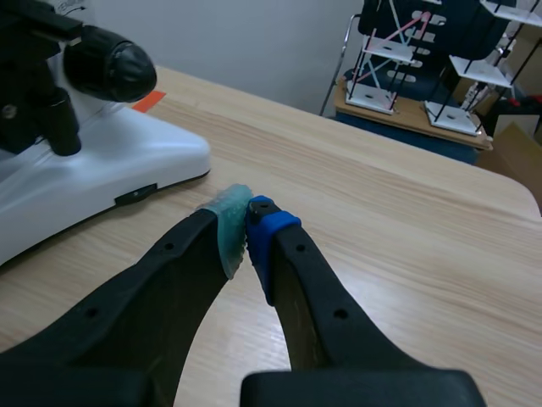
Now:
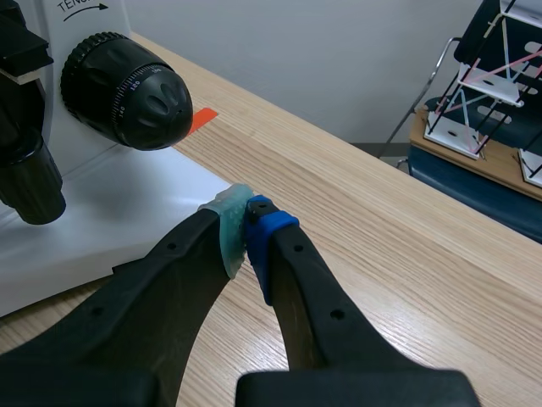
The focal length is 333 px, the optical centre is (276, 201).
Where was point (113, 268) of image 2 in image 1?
[116, 199]
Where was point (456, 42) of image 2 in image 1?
[358, 18]
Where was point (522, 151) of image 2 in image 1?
[426, 102]
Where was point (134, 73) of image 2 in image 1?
[115, 47]
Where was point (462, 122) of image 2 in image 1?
[374, 85]
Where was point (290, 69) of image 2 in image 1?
[218, 62]
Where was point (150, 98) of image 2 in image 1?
[129, 62]
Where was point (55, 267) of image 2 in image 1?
[76, 196]
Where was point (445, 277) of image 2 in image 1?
[356, 177]
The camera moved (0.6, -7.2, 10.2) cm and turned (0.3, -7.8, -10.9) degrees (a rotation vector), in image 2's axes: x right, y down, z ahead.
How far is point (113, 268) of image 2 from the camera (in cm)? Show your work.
Match in image 1: (116, 199)
Lens distortion: small
Without the rotation = (116, 199) rotated by (-0.3, 7.8, 10.9) degrees = (171, 176)
Parallax in y = 176 - 268 = -92 px
Pixels from centre = 176 - 201 = -25 px
Depth = (focal length * move down - pixels from centre * move ahead) / parallax = (333 * (-7.2) - (-25) * 10.2) / (-92) = (-2397.6 - (-255)) / (-92) = -2142.6 / (-92) = 23.3 cm
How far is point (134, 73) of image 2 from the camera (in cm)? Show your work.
Match in image 1: (115, 47)
Lens distortion: small
Without the rotation = (115, 47) rotated by (-0.3, 7.8, 10.9) degrees = (197, 34)
Parallax in x = 197 - 134 = 63 px
Pixels from centre = 197 - 276 = -79 px
Depth = (focal length * move right - pixels from centre * move ahead) / parallax = (333 * 0.6 - (-79) * 10.2) / 63 = (199.8 - (-805.8)) / 63 = 1005.6 / 63 = 16.0 cm
